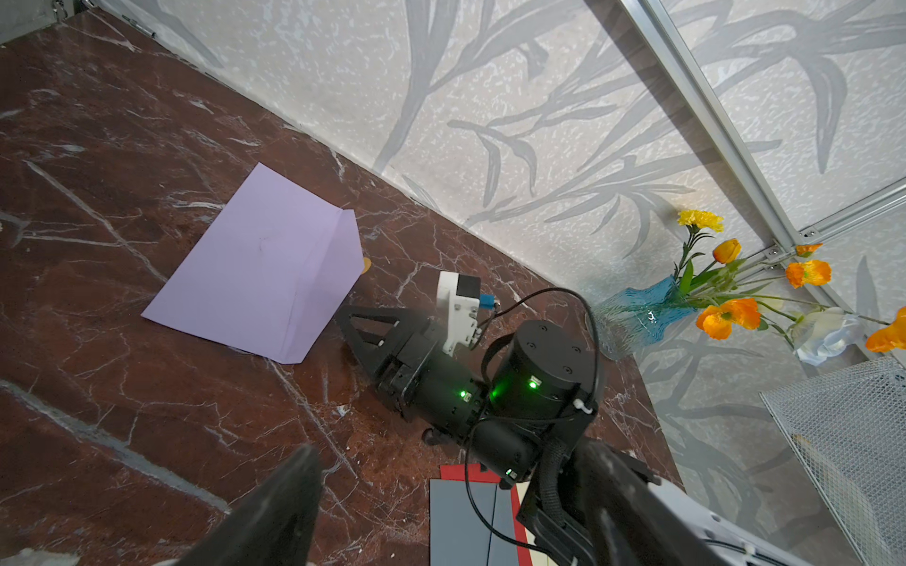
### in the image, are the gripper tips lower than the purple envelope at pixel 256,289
yes

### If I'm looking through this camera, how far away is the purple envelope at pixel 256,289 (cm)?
~31.6 cm

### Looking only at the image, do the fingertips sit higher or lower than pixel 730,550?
higher

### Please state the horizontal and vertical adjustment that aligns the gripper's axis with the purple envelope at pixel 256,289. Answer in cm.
left 19.3 cm; down 6.1 cm

